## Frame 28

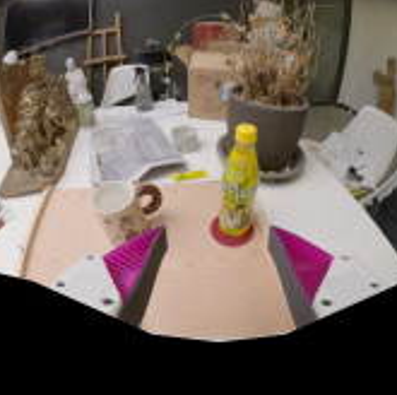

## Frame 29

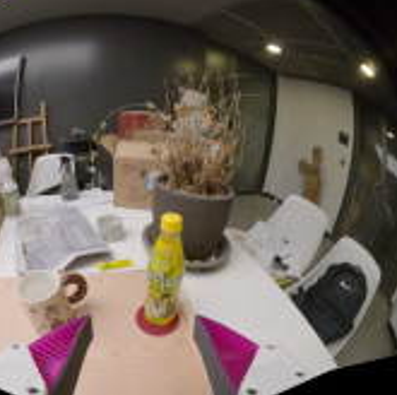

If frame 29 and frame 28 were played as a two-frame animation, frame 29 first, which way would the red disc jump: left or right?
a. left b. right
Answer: b.
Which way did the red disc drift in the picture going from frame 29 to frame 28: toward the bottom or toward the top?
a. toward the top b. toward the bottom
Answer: a.
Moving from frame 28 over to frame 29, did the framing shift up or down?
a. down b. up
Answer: b.
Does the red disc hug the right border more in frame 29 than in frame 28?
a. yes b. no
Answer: b.
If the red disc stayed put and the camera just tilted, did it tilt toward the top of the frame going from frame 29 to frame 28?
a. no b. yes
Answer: a.
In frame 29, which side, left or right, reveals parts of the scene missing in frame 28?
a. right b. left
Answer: a.
